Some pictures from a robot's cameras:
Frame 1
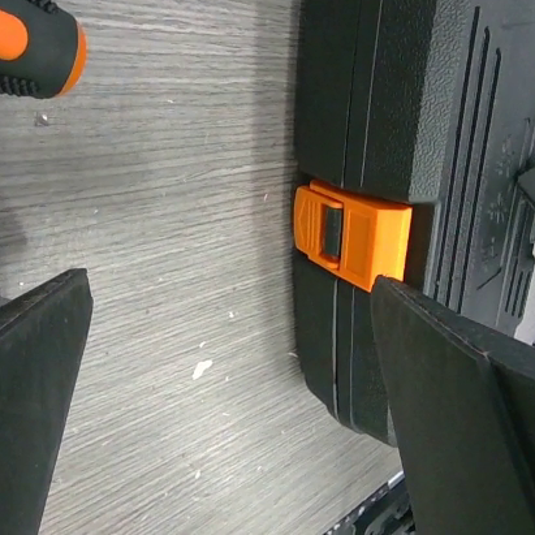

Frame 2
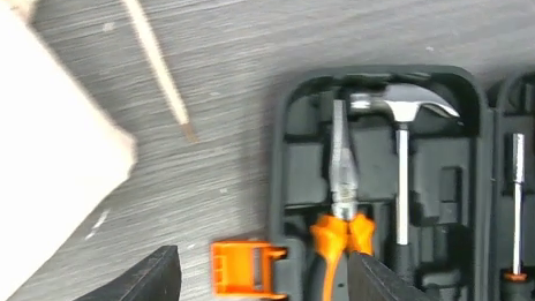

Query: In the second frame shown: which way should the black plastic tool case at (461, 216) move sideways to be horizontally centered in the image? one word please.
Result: left
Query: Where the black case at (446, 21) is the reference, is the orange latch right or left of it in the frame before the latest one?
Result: left
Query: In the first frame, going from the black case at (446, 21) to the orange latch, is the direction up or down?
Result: down
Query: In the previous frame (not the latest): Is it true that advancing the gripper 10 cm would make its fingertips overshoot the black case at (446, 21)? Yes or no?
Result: yes
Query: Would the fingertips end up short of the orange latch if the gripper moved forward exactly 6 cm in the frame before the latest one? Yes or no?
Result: no
